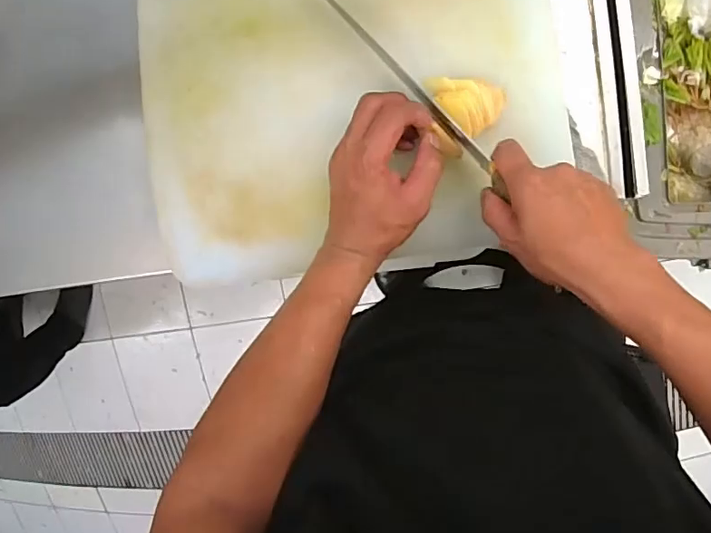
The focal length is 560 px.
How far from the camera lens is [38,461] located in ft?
5.958

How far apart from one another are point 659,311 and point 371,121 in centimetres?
24.4

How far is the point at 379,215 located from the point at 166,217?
233mm

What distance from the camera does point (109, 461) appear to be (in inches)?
69.72

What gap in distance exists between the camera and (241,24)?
47.4 cm

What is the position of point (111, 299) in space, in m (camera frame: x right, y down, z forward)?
(-0.752, 0.099, 1.571)

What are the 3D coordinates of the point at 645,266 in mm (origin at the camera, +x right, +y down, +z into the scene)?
(189, 1, 329)

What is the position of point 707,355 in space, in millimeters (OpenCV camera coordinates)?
(213, 58, 289)

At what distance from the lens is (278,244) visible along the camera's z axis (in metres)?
0.508

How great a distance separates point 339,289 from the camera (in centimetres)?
42.7

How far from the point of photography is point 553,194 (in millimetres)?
356

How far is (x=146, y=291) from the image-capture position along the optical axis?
1551 millimetres

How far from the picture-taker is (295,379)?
15.51 inches

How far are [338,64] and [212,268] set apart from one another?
223 millimetres

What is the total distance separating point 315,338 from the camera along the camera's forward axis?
16.15 inches
